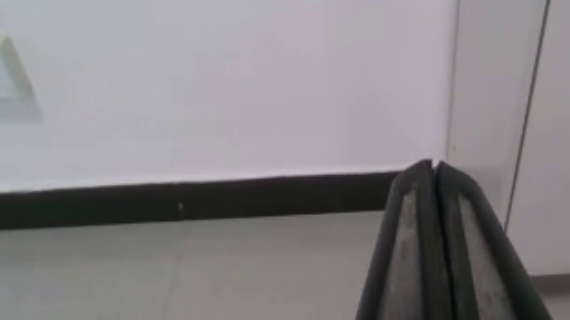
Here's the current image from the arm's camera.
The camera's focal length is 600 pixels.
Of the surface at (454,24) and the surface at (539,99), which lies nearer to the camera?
The surface at (539,99) is nearer.

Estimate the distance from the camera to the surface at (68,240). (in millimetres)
Around 789 mm.

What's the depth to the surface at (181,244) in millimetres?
Estimated at 770 mm.

